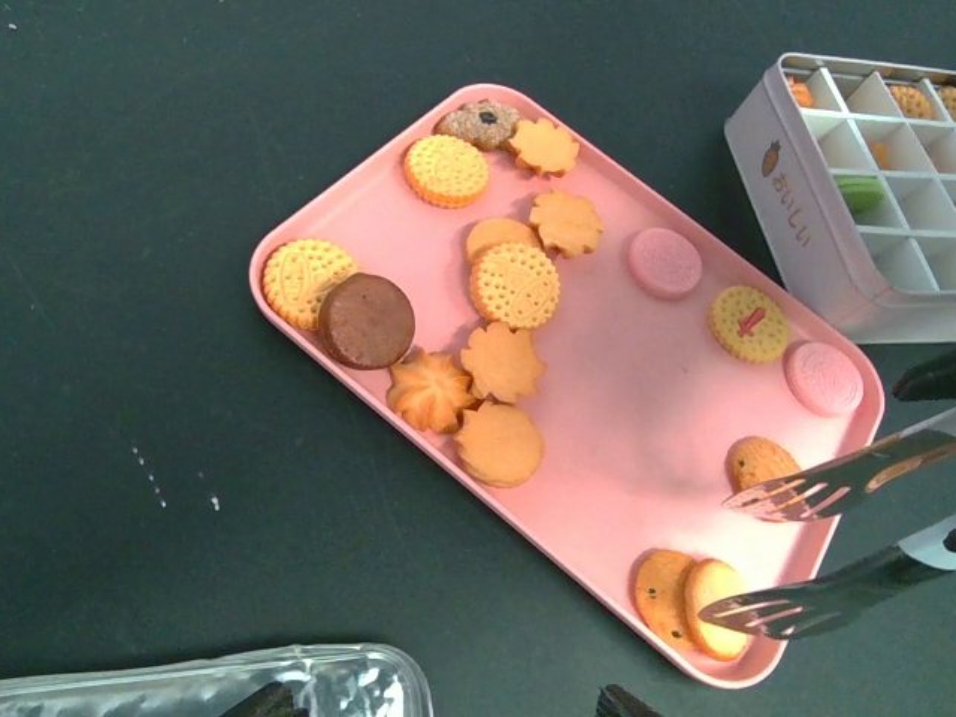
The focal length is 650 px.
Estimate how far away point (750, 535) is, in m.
0.317
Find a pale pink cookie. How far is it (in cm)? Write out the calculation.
Pixel: (820, 372)
Endpoints: (793, 349), (854, 409)
Size in the image = √((854 - 793)² + (409 - 349)²) = 86 px
Real size ≈ 4.6 cm
Distance = focal length · real size / size in the image = 650 · 4.6 / 86 = 34.8 cm
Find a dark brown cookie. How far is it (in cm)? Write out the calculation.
Pixel: (368, 312)
Endpoints: (318, 321), (414, 321)
Size in the image = 414 - 318 = 96 px
Real size ≈ 4.4 cm
Distance = focal length · real size / size in the image = 650 · 4.4 / 96 = 29.8 cm
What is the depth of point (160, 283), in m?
0.307
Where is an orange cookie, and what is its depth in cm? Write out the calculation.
Pixel: (565, 220)
Endpoints: (531, 215), (600, 234)
Size in the image = √((600 - 531)² + (234 - 215)²) = 72 px
Real size ≈ 4.0 cm
Distance = focal length · real size / size in the image = 650 · 4.0 / 72 = 36.1 cm
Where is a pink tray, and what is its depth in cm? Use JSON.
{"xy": [644, 404], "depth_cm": 33.5}
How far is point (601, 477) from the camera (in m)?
0.312
